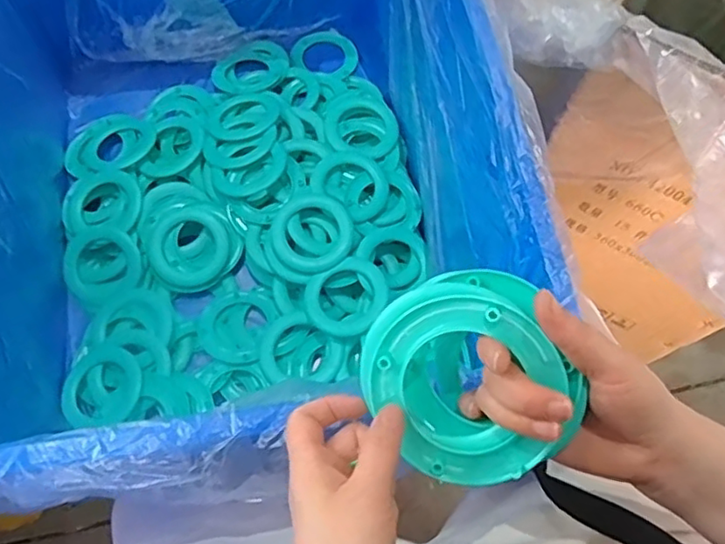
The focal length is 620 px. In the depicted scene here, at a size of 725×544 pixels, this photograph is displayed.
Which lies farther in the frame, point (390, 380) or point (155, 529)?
point (155, 529)

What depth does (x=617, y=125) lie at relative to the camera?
665 mm

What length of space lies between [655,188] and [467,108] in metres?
0.27

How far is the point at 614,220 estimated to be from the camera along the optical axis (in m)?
0.81

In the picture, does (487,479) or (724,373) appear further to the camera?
(724,373)

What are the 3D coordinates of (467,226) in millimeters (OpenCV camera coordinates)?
(112, -49, 658)

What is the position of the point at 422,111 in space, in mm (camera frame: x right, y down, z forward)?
(73, -195, 751)

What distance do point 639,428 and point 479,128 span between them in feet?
1.10

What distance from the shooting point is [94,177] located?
86.7 cm

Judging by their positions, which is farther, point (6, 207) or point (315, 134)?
point (315, 134)

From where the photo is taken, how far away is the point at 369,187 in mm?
863

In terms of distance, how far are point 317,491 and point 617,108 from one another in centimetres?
52.6

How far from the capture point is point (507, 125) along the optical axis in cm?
51.3

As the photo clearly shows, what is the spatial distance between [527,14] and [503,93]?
0.370 feet

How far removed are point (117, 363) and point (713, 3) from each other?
37.02 inches

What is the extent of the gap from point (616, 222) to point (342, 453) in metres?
0.59

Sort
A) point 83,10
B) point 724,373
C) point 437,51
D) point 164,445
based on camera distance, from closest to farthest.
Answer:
1. point 164,445
2. point 437,51
3. point 83,10
4. point 724,373

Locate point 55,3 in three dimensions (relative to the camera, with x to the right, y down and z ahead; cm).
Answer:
(-44.7, -39.0, 90.0)

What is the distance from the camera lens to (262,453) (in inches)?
16.30

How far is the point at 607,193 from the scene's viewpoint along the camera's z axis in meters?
0.77

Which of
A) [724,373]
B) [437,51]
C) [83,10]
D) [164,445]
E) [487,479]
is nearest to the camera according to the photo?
[487,479]

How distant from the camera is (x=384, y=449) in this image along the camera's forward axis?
1.074 ft

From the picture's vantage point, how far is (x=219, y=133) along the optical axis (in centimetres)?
88.5
